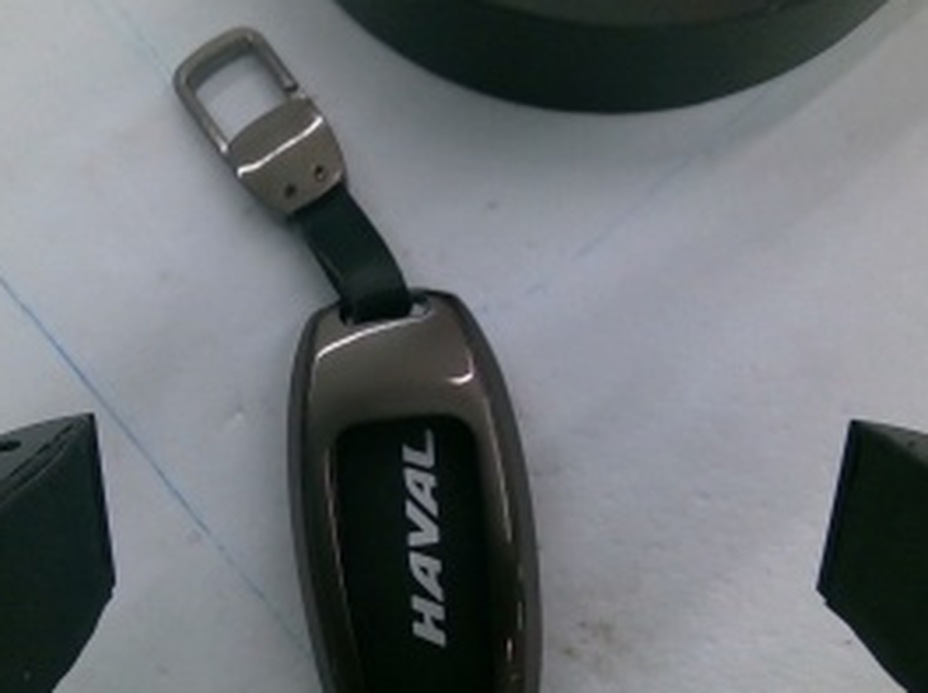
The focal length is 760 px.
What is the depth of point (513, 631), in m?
0.127
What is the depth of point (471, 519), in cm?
13.0
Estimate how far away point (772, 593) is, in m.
0.142
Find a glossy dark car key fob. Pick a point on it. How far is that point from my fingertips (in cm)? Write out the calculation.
Where the fingertips would meet: at (453, 456), depth: about 11.4 cm
Glossy dark car key fob: at (411, 505), depth: about 13.2 cm
Ahead = object depth - fingertip depth = 13.2 - 11.4 = 1.8 cm
Right of the fingertips: about -0.6 cm
Down from the fingertips: about 1.0 cm
Straight-line distance = sqrt(ahead^2 + right^2 + down^2) = sqrt(1.8^2 + (-0.6)^2 + 1.0^2) = 2.1 cm
